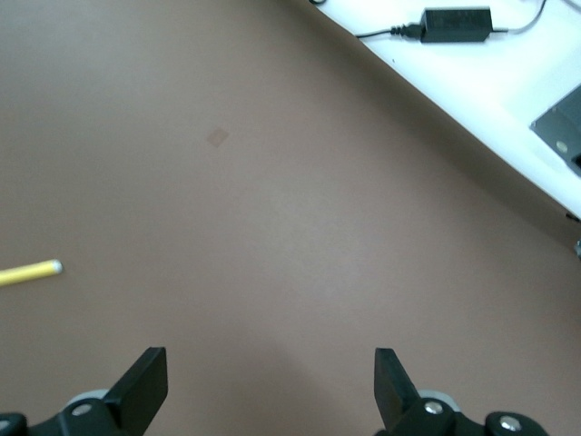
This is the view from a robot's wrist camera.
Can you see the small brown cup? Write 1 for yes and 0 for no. 0
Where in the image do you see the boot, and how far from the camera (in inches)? The camera can't see the boot from here.
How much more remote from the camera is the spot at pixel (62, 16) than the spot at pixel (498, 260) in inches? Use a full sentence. From the camera, the spot at pixel (62, 16) is more distant than the spot at pixel (498, 260) by 5 inches.
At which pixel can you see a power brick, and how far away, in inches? (457, 24), 22 inches
